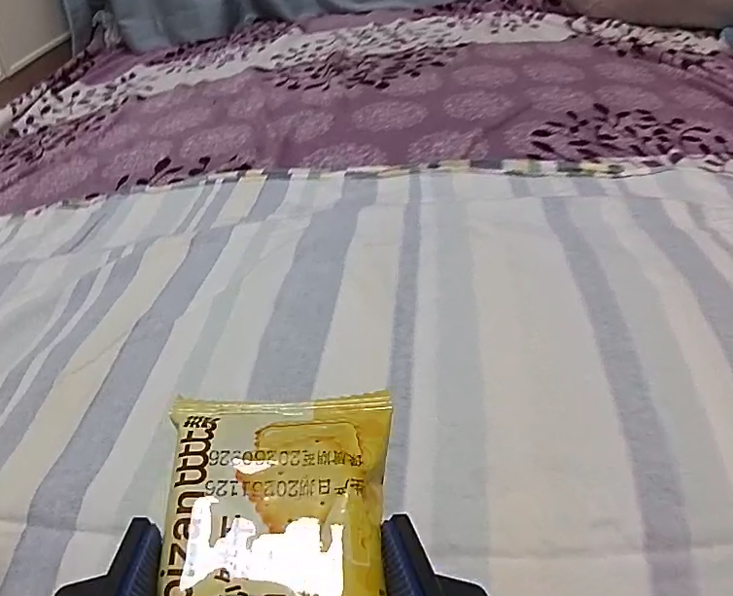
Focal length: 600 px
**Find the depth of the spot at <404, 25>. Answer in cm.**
113.1

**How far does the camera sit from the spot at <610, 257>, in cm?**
33.1

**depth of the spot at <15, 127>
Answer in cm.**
97.1

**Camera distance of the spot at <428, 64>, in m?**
0.906

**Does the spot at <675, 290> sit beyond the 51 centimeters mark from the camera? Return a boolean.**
false

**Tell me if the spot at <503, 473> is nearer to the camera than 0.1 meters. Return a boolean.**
false

